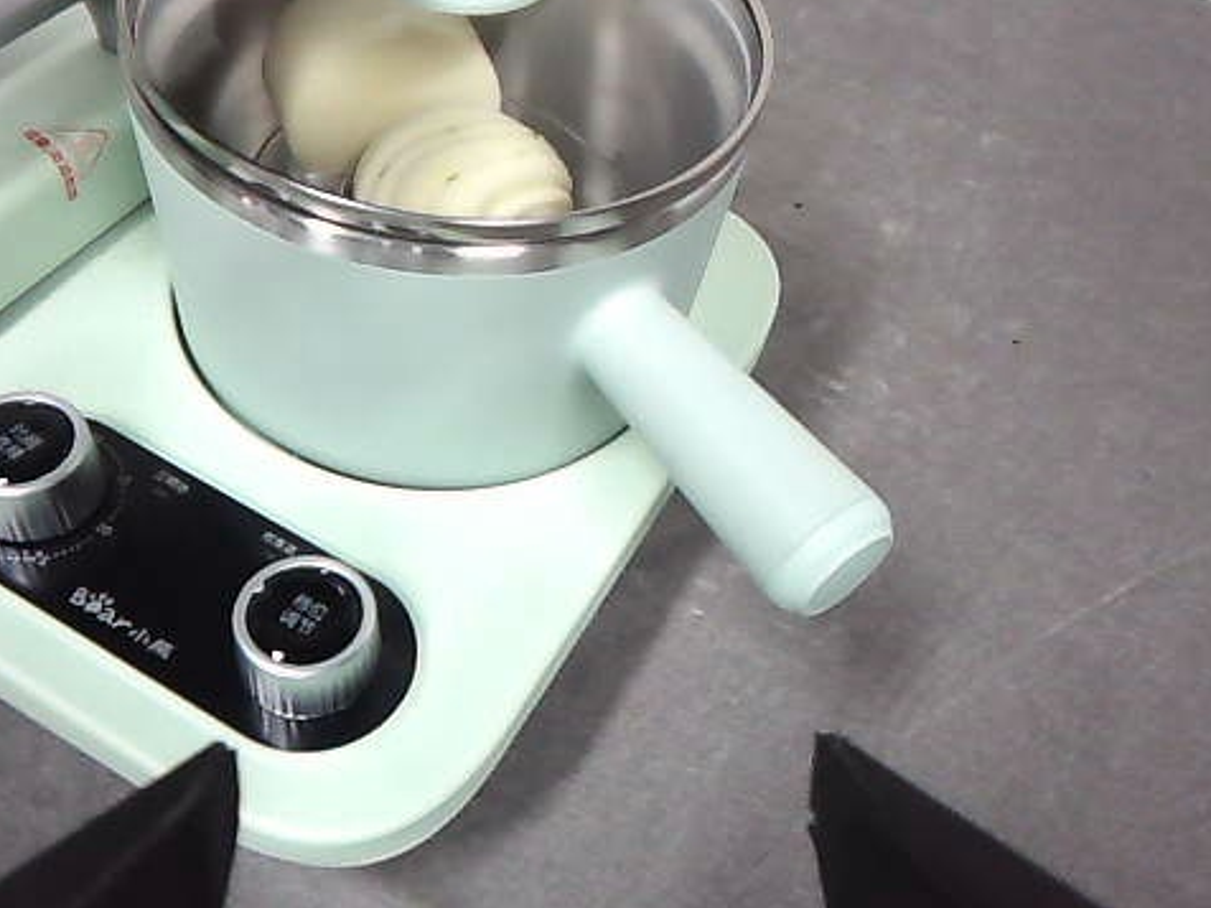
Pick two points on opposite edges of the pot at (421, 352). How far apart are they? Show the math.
Physical size ≈ 13.9 cm
Opposite edges: (198, 365), (713, 244)
Size in the image = √((713 - 198)² + (365 - 244)²) = 529 px
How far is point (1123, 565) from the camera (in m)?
0.385
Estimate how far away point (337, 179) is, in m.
0.324
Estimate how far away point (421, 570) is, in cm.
29.3
